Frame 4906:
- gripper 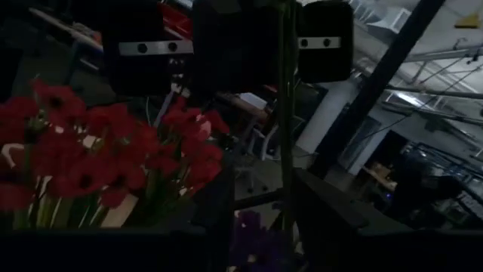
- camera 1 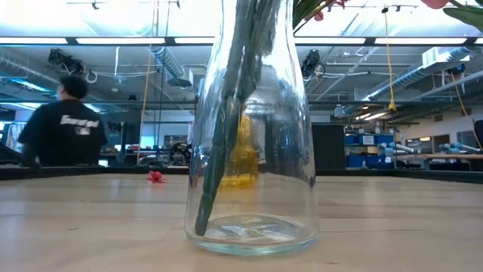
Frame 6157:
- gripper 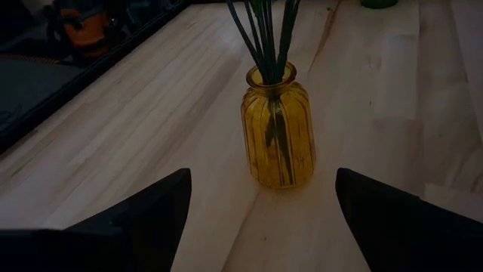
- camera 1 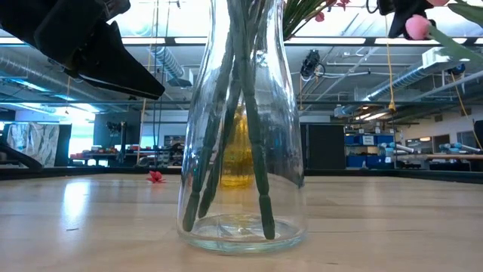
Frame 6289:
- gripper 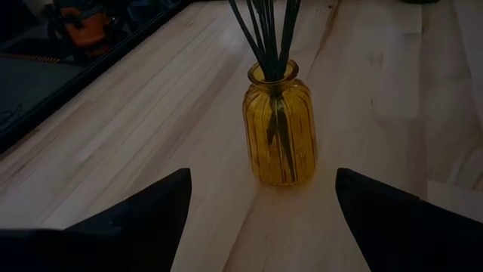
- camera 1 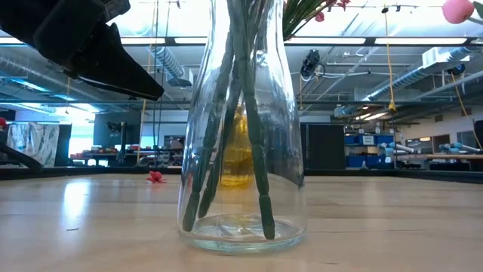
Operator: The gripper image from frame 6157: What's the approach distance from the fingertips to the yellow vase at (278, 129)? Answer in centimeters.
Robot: 8.9 centimeters
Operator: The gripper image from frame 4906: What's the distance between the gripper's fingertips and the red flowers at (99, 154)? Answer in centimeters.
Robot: 13.5 centimeters
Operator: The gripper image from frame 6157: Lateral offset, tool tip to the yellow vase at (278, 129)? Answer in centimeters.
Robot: 1.8 centimeters right
